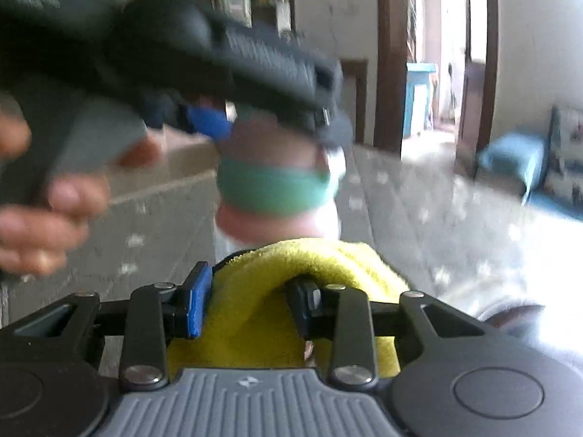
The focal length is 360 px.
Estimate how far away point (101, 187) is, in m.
0.15
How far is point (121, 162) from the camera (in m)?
0.17
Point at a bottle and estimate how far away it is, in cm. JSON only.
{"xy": [274, 188], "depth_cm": 21.1}
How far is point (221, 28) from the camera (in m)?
0.13
